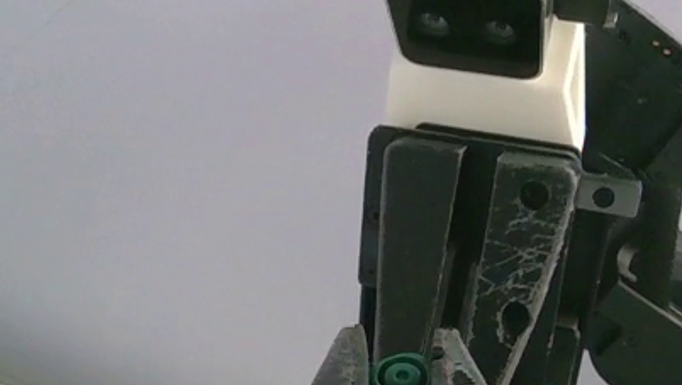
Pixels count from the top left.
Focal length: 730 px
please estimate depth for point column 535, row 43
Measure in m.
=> 0.187
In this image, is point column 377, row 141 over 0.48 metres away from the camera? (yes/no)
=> no
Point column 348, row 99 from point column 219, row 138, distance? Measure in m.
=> 0.124
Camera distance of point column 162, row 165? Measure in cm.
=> 69.3
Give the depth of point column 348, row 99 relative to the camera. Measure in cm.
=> 63.4
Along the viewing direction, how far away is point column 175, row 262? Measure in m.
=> 0.728
